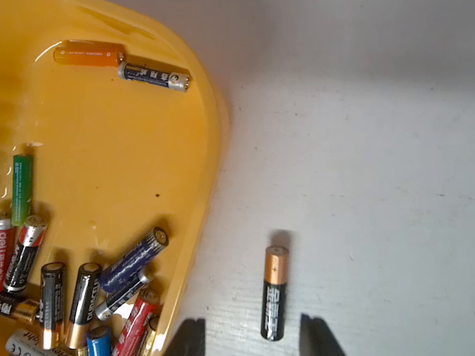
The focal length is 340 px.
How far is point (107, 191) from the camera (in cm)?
21.6
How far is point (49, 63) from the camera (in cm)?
21.9
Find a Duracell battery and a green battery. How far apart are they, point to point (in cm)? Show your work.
Duracell battery: pixel (53, 269), depth ≈ 21.7 cm
Green battery: pixel (23, 160), depth ≈ 21.9 cm
Offset across the image ≈ 6.8 cm
Depth offset = 21.9 - 21.7 = 0.2 cm
Distance = √(offset across the image² + depth offset²) = √(6.8² + 0.2²) = 6.8 cm
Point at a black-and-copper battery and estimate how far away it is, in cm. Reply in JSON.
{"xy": [276, 253], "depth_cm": 19.1}
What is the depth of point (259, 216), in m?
0.202
